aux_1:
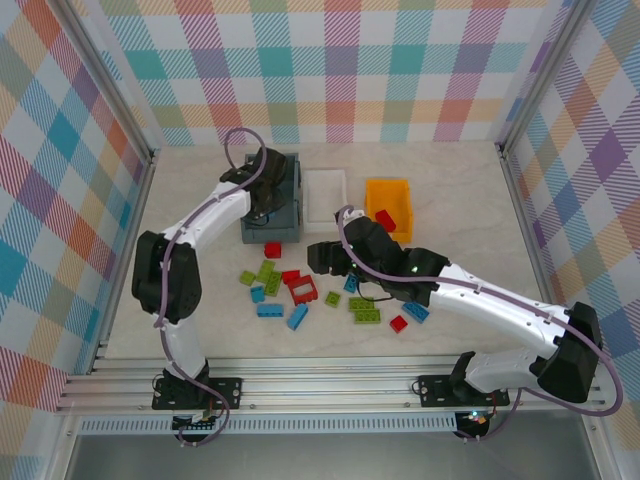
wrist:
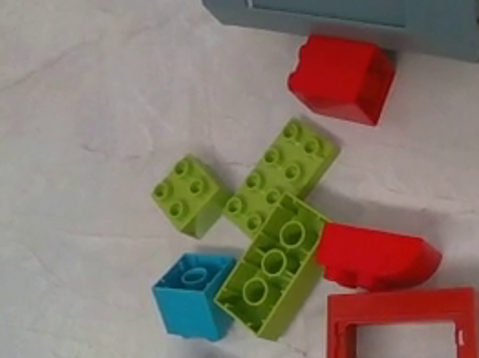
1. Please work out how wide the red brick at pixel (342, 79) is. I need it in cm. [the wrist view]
Approx. 5.0 cm.
